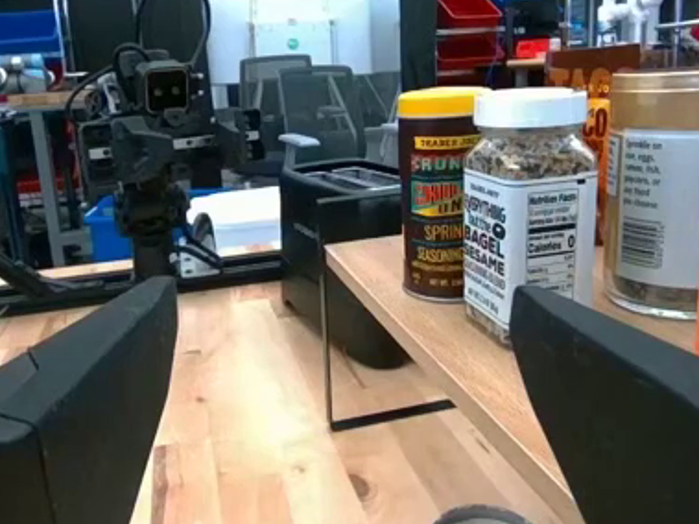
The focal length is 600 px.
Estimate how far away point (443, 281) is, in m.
0.306
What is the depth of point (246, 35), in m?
4.698
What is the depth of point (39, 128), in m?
2.647
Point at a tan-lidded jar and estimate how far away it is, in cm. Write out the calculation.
Location: (664, 102)
Edge pixels: (672, 316), (687, 71)
Size in the image = sqrt((687 - 672)**2 + (316 - 71)**2) = 245 px
True size ~ 10.8 cm
Distance from the camera = focal length * true size / size in the image = 600 * 10.8 / 245 = 26.4 cm
